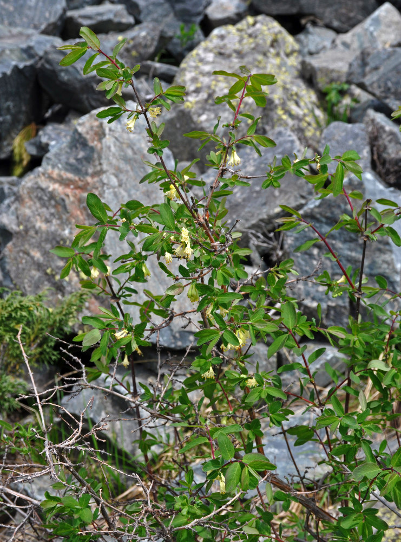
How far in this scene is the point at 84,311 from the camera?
9.62ft

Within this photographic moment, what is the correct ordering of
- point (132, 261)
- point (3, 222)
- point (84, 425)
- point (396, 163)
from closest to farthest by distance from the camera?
point (132, 261) < point (84, 425) < point (3, 222) < point (396, 163)

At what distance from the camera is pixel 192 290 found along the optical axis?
4.60 feet

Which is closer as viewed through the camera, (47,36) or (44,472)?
(44,472)

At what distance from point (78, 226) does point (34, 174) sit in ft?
6.52

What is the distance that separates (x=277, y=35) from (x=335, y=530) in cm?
459

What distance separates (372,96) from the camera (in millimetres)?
4441

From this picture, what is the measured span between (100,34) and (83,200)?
302 cm

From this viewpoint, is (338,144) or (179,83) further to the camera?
(179,83)

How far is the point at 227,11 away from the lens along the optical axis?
18.2 feet

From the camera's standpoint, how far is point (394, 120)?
13.9 ft

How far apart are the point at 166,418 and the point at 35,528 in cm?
66

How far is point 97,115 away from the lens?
1.37m

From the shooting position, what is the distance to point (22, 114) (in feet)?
15.5

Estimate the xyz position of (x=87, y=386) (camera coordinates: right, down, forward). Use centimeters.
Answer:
(-34, 35, 153)

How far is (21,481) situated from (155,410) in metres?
0.42

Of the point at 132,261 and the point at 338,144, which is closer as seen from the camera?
the point at 132,261

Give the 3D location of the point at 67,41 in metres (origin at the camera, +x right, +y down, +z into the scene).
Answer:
(-1.36, -2.34, 5.11)

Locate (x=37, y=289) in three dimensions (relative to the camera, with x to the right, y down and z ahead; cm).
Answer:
(-99, 11, 305)

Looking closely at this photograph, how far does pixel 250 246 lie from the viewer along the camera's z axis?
3.17 meters

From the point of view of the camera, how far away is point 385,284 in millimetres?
1750

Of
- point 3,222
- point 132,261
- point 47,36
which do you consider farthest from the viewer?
point 47,36

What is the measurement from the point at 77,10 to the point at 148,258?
3969mm
